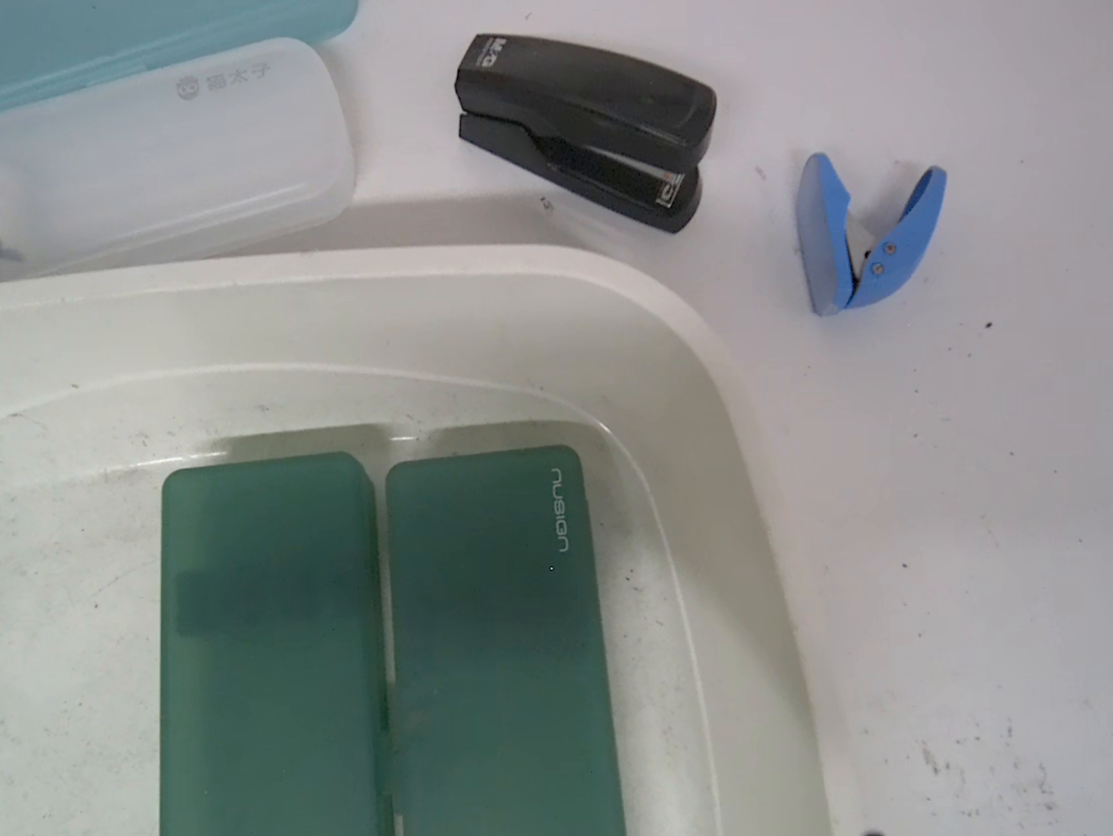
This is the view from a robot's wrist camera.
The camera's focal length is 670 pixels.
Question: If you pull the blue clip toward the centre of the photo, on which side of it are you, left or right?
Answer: Left.

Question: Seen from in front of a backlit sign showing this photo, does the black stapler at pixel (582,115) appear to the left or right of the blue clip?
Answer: Left.

